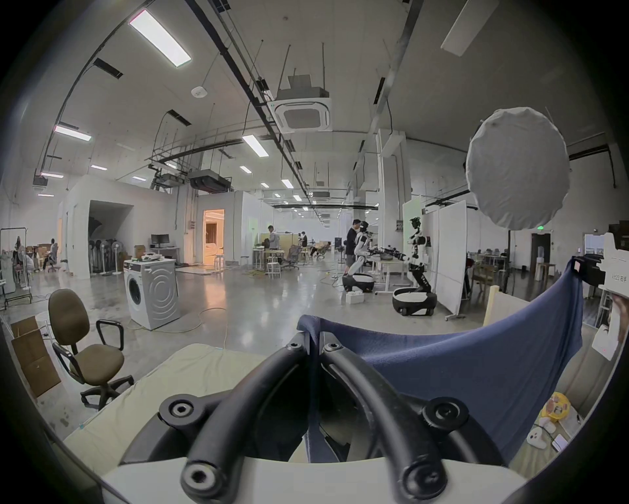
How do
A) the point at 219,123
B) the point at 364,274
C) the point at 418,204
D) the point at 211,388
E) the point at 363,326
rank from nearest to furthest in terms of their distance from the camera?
the point at 211,388 → the point at 363,326 → the point at 418,204 → the point at 364,274 → the point at 219,123

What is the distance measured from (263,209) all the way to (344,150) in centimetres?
409.6

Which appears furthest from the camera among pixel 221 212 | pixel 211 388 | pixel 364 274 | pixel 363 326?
pixel 221 212

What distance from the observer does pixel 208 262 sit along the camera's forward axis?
6.46m

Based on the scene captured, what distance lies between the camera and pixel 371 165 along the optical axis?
21.631ft

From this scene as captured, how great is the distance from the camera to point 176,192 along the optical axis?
5.77 metres

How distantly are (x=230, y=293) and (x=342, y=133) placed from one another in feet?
20.13

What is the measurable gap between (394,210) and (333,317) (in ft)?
14.14

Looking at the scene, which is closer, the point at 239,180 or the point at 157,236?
the point at 157,236

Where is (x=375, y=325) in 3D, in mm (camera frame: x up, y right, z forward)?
(-995, 835, 2366)

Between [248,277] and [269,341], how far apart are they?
3.60 metres

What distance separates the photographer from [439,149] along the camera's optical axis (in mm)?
5489

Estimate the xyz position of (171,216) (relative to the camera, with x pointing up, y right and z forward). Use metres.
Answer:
(1.400, -5.564, 5.787)

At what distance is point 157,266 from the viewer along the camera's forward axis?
1721 millimetres

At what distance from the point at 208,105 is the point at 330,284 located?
20.597 feet

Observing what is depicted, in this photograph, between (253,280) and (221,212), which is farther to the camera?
(221,212)

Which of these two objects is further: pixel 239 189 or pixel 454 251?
pixel 239 189

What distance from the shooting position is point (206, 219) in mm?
6459

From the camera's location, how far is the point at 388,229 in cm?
543.7

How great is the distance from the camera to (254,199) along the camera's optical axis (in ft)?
22.91

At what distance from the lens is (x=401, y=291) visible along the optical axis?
2.83 m

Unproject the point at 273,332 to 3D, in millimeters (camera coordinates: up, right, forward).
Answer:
(-1010, -521, 2181)

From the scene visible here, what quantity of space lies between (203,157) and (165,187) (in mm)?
1955
